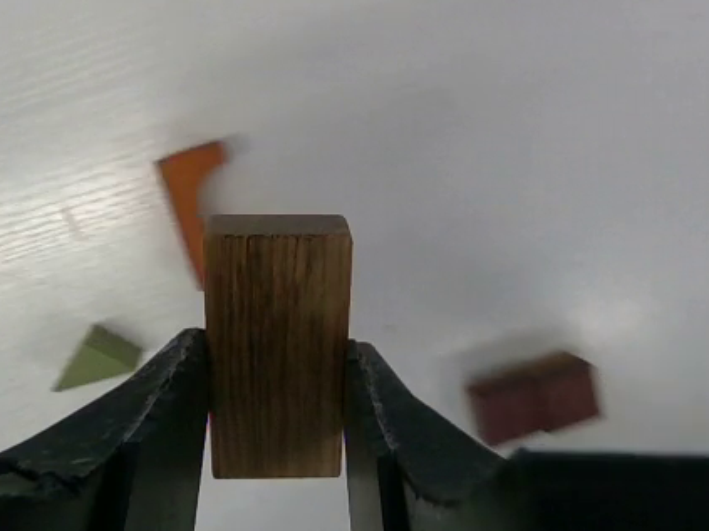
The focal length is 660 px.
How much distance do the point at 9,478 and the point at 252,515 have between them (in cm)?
29.8

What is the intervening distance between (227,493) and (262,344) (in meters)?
0.227

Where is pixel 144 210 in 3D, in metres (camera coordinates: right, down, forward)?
(-0.098, -0.026, 0.303)

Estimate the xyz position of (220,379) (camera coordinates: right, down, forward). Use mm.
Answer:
(-29, 24, 139)

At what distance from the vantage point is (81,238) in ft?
0.979

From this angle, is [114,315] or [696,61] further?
[696,61]

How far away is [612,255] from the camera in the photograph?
35.9 cm

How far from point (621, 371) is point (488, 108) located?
6.42 inches

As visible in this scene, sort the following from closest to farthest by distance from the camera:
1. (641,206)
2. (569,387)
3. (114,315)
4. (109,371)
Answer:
(109,371) < (114,315) < (569,387) < (641,206)

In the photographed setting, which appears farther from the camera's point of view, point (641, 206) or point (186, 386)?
point (641, 206)

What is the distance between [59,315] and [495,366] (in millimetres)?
223

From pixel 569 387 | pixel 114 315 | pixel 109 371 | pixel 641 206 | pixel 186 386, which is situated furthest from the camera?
pixel 641 206

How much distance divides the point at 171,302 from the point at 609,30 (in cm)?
25.5

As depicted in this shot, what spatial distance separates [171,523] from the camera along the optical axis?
0.101 metres

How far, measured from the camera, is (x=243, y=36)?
11.83 inches

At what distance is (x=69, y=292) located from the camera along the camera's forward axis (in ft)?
0.988

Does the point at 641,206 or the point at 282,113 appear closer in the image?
the point at 282,113

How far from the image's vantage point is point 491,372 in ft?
1.163

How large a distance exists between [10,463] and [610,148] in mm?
335

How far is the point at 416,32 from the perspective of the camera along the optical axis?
318 mm

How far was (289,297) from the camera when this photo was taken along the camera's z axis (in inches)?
5.30

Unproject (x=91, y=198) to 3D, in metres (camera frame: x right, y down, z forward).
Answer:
(-0.122, -0.031, 0.297)

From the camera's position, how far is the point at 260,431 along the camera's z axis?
0.476 feet
